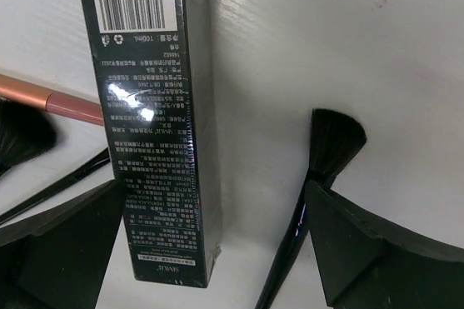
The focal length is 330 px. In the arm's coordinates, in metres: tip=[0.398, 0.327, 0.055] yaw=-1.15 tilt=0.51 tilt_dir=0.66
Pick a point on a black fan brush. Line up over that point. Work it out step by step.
Black fan brush: at (337, 135)
Where the gripper would land: (217, 173)
Gap right in the picture ~ 0.058 m
Gap up in the picture ~ 0.018 m
Picture right, in the arm's axes = (cos(yaw), sin(yaw)) = (cos(-1.15), sin(-1.15)) = (0.408, -0.913)
Picture up, in the arm's axes = (-sin(yaw), cos(yaw)) = (0.913, 0.408)
Move = gap right * picture right + gap up * picture up = 0.058 * (0.408, -0.913) + 0.018 * (0.913, 0.408) = (0.040, -0.046) m
Goal = tip + move = (0.398, 0.327) + (0.040, -0.046) = (0.438, 0.281) m
Distance to move = sqrt(0.040**2 + (-0.046)**2) = 0.061 m
Lined up already (within 0.02 m)? 0.061 >= 0.02, so no
